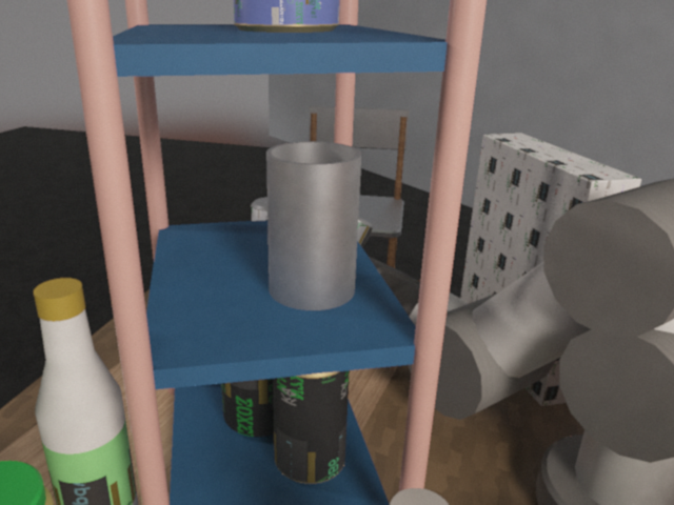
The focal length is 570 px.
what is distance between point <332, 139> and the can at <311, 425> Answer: 208.3 centimetres
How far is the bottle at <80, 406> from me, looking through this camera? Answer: 37.9 centimetres
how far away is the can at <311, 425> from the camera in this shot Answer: 47.1 centimetres
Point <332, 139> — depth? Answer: 245.5 centimetres
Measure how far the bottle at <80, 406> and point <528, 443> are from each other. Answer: 43.2 centimetres
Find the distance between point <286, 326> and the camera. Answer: 39.0 centimetres
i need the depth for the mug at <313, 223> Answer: 38.4 centimetres
